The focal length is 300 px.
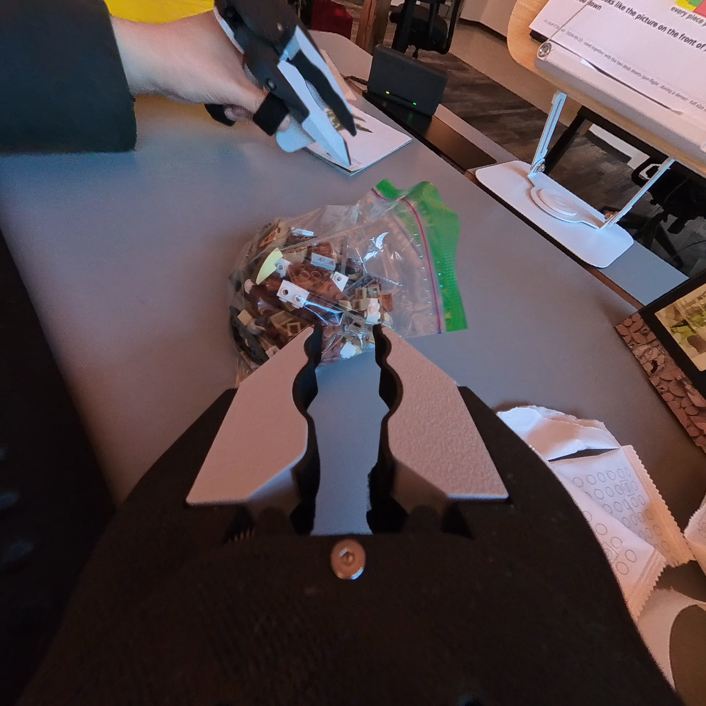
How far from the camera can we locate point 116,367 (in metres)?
0.178

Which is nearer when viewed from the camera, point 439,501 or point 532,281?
point 439,501

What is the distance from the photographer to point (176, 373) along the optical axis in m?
0.185

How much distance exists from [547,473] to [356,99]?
0.620m

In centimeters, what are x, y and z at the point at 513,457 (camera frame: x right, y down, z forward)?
(3.9, 2.5, 7.2)

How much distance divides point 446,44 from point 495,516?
3.465m

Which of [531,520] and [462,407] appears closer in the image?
[531,520]

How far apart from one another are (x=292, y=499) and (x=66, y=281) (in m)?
0.235

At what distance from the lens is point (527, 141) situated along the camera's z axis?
2863 mm

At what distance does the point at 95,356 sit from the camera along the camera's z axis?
0.586 ft

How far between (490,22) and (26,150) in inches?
282.62

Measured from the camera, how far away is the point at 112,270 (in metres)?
0.213

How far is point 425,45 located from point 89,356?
3.384 meters

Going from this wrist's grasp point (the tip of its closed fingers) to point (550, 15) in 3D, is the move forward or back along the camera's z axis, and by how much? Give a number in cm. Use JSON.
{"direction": "forward", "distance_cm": 16.0}

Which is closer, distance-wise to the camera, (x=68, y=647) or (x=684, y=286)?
(x=68, y=647)

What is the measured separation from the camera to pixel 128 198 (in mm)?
253

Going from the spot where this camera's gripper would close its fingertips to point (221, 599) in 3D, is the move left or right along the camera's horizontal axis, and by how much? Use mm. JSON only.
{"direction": "left", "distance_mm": 19}

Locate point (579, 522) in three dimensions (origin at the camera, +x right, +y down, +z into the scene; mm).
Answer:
(45, 34, 59)

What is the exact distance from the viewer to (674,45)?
0.882 ft

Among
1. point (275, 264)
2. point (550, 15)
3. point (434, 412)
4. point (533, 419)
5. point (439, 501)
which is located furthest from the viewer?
point (550, 15)

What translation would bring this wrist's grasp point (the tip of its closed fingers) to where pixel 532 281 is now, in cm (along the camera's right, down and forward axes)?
(20.2, -6.7, 17.8)

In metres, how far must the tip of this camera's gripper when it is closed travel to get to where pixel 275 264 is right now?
0.064

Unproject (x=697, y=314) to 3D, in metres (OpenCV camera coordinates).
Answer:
(0.299, -0.033, 0.257)

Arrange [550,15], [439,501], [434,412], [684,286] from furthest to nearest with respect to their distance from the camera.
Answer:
[550,15]
[684,286]
[434,412]
[439,501]

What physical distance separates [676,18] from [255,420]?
0.486 metres

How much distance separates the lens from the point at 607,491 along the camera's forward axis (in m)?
0.195

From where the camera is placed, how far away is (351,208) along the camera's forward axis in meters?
0.192
